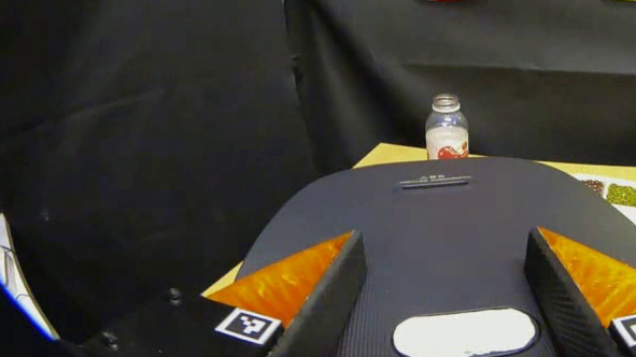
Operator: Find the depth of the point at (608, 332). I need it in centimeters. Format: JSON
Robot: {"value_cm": 6.0}
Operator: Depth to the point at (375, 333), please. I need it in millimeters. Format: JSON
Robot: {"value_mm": 126}
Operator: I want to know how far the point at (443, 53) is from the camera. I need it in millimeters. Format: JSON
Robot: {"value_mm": 575}
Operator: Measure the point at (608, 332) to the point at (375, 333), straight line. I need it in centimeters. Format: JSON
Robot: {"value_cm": 8.6}
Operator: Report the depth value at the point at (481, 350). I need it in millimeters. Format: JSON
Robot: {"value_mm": 105}
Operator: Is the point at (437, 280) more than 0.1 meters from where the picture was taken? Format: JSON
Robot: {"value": true}
